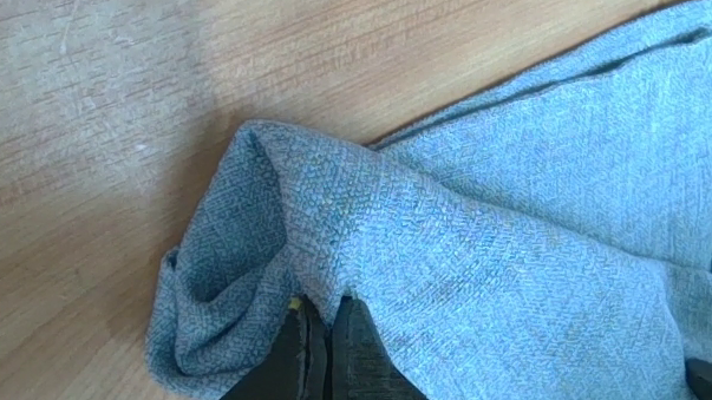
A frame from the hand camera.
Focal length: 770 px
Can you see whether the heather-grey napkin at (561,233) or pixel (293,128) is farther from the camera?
the heather-grey napkin at (561,233)
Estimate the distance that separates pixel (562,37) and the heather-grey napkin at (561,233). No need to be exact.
5cm
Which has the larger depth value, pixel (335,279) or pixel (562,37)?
pixel (562,37)
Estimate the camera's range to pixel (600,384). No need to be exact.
21cm
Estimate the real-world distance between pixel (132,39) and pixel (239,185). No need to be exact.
3cm
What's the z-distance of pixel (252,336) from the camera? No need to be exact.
15cm
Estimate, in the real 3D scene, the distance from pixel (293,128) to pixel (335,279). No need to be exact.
3cm
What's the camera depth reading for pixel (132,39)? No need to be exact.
14cm
